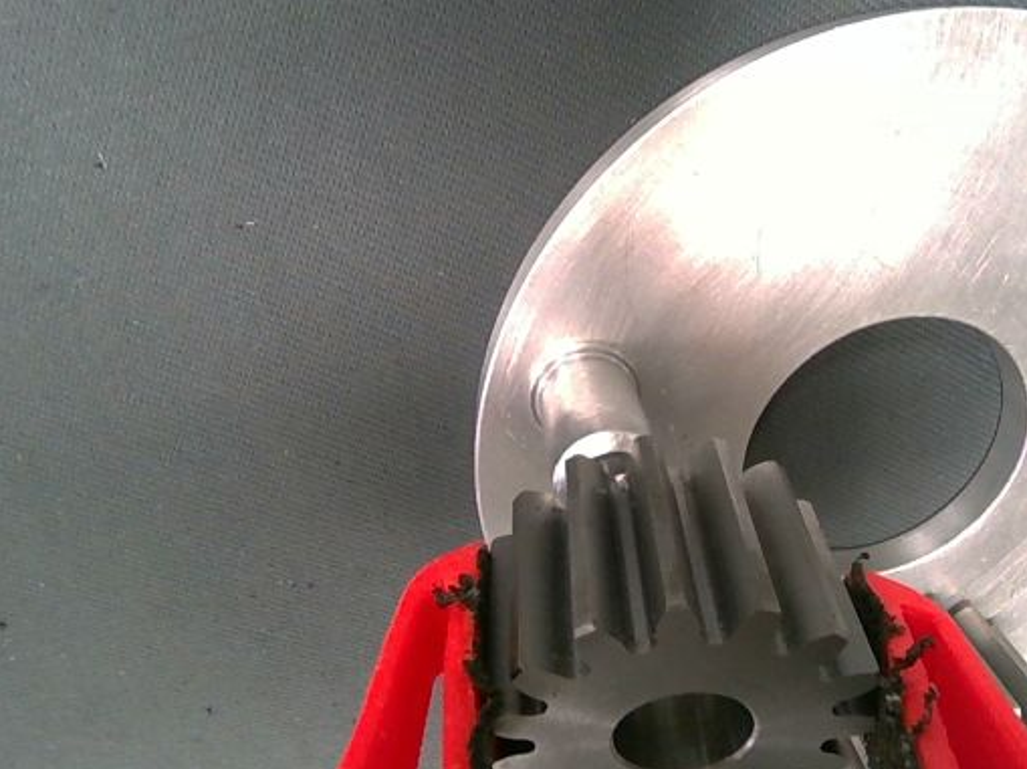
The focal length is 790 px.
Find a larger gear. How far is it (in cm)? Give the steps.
Position in the image: (682, 663)
Edge pixels: (489, 647), (853, 618)
Size in pixels = √((853 − 489)² + (647 − 618)²) = 365 px
Actual size ≈ 3.7 cm
Distance from the camera = focal length × actual size ÷ size in pixels = 790 × 3.7 ÷ 365 = 8.0 cm
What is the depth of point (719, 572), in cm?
7.7
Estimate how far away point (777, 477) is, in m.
0.089
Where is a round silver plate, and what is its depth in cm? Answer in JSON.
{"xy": [870, 172], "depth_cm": 11.4}
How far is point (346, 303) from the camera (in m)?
0.122
